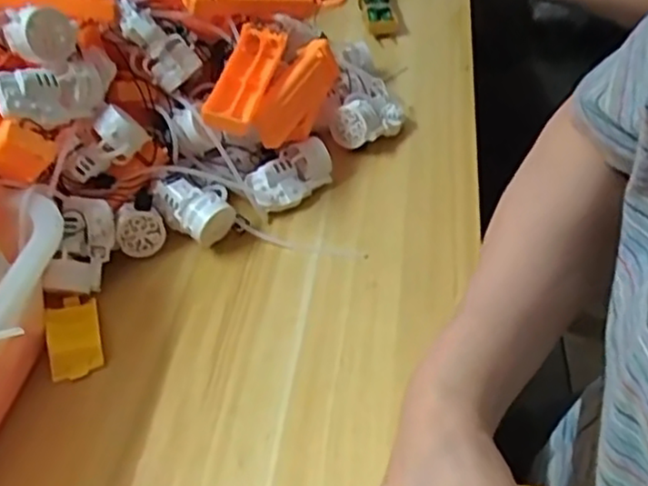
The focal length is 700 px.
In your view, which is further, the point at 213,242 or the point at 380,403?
the point at 213,242

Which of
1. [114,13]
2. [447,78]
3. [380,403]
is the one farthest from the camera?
[447,78]

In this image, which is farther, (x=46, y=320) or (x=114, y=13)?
(x=114, y=13)

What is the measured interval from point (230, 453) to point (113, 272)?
17.7cm

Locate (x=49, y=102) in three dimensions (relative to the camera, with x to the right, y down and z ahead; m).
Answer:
(-0.181, -0.093, 0.467)

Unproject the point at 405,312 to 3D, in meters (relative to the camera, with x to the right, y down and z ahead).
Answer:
(0.053, 0.045, 0.456)

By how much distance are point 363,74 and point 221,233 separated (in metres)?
0.21

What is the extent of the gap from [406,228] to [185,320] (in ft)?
0.56

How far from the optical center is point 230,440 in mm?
395

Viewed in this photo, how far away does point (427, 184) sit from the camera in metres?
0.55

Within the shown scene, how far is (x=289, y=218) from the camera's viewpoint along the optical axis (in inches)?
20.92

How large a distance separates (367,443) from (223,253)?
194 mm

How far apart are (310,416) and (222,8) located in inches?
13.17

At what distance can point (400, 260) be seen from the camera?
0.49m

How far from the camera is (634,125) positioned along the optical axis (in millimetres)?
318

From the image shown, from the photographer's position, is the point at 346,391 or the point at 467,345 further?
the point at 346,391

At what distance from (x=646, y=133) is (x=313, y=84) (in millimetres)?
327

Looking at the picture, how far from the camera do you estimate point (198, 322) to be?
469mm

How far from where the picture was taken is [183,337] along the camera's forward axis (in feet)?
1.52

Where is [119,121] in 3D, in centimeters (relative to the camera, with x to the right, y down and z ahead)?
(-14.2, -8.4, 49.1)

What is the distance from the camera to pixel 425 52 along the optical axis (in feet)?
2.38

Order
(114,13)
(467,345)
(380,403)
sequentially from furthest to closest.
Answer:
1. (114,13)
2. (380,403)
3. (467,345)

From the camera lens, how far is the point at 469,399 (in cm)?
28.4
